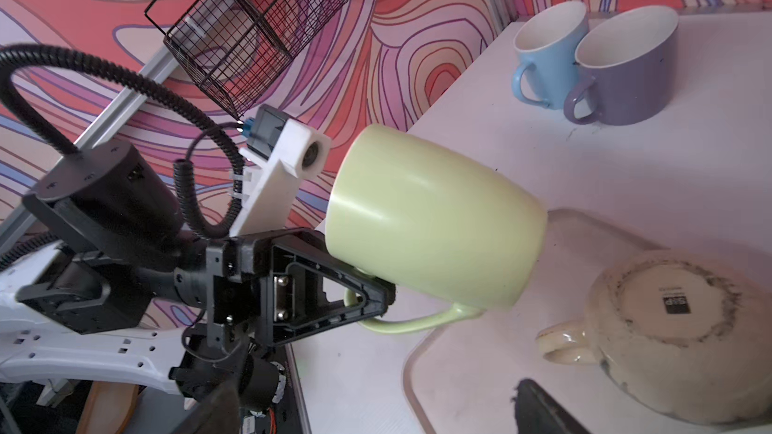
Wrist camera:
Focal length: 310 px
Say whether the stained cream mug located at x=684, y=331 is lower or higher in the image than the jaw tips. higher
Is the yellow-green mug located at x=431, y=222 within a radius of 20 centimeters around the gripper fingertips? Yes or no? yes
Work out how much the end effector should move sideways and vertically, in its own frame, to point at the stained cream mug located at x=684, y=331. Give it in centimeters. 18.1 right and 4.7 down
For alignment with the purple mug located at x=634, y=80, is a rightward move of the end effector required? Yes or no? yes
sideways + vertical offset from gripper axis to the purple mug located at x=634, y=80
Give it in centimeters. 28.0 right and 6.1 up
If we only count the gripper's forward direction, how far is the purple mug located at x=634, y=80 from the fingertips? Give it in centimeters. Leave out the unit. 28.9
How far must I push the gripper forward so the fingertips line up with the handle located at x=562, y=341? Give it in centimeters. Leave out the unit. 10.9
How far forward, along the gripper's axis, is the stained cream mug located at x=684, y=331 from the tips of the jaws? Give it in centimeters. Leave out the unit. 6.9
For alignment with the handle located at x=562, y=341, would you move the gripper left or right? right
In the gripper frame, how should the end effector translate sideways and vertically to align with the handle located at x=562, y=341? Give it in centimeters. 14.7 right and 9.7 down
